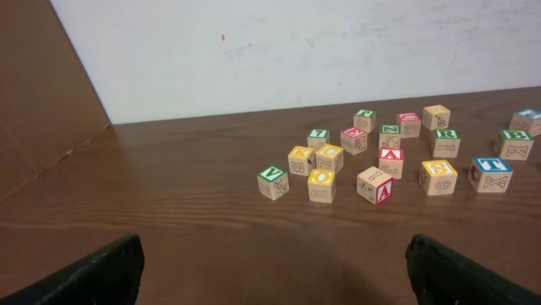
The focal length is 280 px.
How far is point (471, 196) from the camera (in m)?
0.318
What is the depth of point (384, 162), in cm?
35.6
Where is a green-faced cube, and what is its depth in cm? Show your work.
Position in the image: (273, 181)
Opposite edges: (260, 191), (287, 173)
Size in the image = √((287 - 260)² + (191 - 173)²) = 32 px
Real size ≈ 4.4 cm
Distance = focal length · real size / size in the image = 280 · 4.4 / 32 = 38.5 cm
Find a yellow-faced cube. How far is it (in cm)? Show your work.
Position in the image: (438, 176)
Opposite edges: (438, 160), (438, 194)
Size in the image = 194 - 160 = 34 px
Real size ≈ 4.1 cm
Distance = focal length · real size / size in the image = 280 · 4.1 / 34 = 33.8 cm
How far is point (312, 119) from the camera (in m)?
0.555
